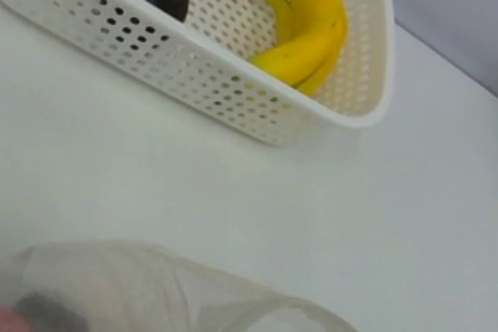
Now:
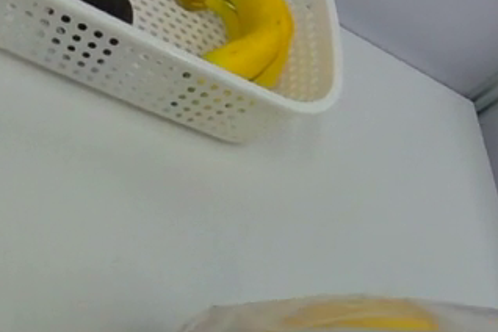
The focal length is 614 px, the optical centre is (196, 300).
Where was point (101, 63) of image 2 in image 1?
[148, 56]
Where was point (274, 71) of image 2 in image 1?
[322, 74]
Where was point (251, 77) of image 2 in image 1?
[299, 82]
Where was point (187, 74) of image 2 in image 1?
[235, 78]
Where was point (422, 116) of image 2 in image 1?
[461, 123]
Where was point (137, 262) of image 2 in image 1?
[165, 267]
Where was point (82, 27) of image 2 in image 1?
[134, 21]
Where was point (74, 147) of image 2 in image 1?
[112, 141]
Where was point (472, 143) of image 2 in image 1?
out of view
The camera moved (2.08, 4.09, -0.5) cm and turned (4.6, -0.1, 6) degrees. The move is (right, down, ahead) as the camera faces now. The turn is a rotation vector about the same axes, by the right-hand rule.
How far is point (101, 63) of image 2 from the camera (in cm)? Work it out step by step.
Match in image 1: (148, 56)
Lens distortion: small
Without the rotation = (148, 56) rotated by (-4.6, 0.1, -6) degrees = (128, 117)
Shift in y = 117 - 63 = 54 px
Pixels from centre = 117 - 300 = -183 px
Depth = (focal length · move down - pixels from centre · move ahead) / shift = (614 · 4.09 - (-183) · (-0.5)) / 54 = (2511.26 - 91.5) / 54 = 2419.76 / 54 = 44.8 cm
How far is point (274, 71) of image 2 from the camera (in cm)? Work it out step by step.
Match in image 1: (322, 74)
Lens distortion: small
Without the rotation = (322, 74) rotated by (-4.6, 0.1, -6) degrees = (299, 117)
Shift in y = 117 - 71 = 46 px
Pixels from centre = 117 - 300 = -183 px
Depth = (focal length · move down - pixels from centre · move ahead) / shift = (614 · 4.09 - (-183) · (-0.5)) / 46 = (2511.26 - 91.5) / 46 = 2419.76 / 46 = 52.6 cm
